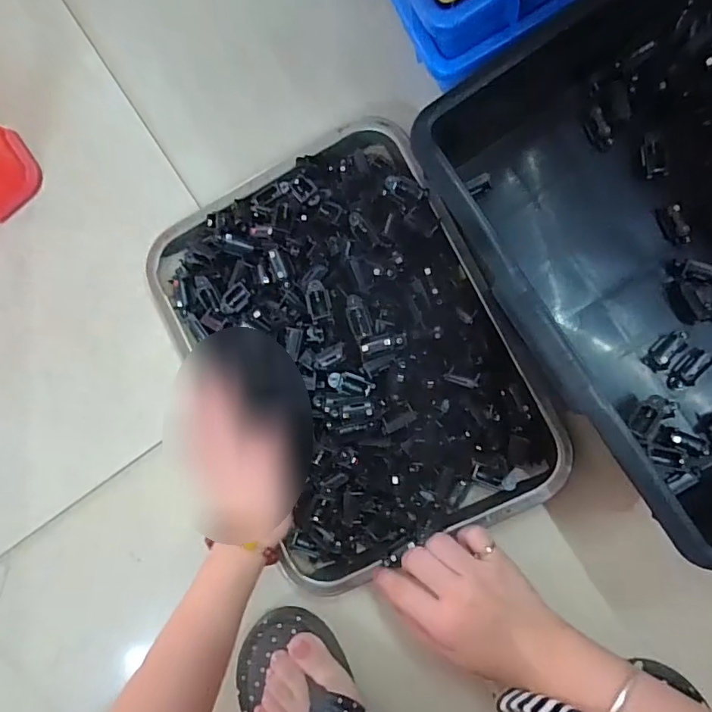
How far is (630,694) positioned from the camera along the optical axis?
0.299 m

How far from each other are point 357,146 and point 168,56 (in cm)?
21.1

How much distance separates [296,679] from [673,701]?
0.869 feet

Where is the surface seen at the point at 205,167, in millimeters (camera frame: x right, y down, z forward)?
(-140, -176, 474)

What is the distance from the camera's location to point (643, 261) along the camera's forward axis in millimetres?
408

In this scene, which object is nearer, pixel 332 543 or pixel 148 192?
pixel 332 543

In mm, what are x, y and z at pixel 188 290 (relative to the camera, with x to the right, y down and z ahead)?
(-146, -57, 445)

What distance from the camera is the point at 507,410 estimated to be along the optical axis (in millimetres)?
408

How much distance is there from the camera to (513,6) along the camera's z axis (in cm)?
35.3

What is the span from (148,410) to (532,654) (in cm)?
37.5

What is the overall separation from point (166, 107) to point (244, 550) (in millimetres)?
405

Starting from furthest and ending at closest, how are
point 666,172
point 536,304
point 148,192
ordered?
point 148,192
point 666,172
point 536,304

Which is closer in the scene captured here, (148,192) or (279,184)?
(279,184)

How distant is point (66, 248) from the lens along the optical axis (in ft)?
1.658

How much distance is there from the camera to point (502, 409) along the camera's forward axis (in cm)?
40.8

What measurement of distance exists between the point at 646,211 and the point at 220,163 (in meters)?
0.368

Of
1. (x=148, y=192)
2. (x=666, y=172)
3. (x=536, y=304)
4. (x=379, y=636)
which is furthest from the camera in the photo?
(x=148, y=192)

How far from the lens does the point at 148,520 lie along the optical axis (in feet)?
1.563

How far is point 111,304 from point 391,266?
0.284 m

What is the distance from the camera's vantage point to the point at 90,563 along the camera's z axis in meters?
0.484

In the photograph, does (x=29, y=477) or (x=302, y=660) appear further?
(x=29, y=477)

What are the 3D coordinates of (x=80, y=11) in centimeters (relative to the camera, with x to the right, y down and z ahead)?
(-27.0, -33.7, 50.0)

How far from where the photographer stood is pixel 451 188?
1.087ft
